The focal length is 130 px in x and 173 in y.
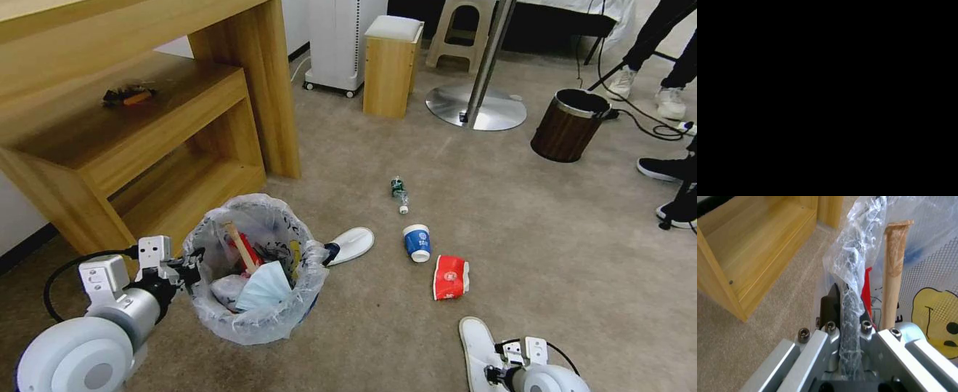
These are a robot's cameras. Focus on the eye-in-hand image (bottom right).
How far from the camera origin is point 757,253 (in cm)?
53.6

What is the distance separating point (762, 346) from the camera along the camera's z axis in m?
0.467

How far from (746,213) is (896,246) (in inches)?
28.81

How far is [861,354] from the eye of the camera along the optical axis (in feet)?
0.325

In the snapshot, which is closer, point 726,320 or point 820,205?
point 726,320

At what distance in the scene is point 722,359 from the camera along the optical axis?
42.8 centimetres

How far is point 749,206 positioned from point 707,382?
60.1 cm

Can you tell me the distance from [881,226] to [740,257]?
21.88 inches

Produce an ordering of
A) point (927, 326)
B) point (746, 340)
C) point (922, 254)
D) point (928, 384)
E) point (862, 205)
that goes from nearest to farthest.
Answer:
point (928, 384), point (862, 205), point (922, 254), point (927, 326), point (746, 340)

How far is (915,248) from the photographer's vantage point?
18.5cm

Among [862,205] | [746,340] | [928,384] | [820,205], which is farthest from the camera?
[820,205]

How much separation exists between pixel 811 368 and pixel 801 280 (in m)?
0.573

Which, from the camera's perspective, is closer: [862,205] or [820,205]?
[862,205]

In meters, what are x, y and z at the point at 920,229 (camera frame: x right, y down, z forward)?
(0.117, -0.061, 0.162)

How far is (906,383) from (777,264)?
586mm

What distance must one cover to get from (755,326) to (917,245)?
52.3cm

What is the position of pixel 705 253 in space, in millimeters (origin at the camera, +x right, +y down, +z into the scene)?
(-273, -70, 295)

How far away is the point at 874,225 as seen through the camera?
11.9 cm

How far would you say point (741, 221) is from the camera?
1.994ft

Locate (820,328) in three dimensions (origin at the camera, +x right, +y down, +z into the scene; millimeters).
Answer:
(-5, 21, 111)

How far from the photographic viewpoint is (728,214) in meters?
0.613

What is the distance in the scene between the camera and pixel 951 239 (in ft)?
0.541

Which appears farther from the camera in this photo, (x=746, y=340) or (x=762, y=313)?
(x=762, y=313)
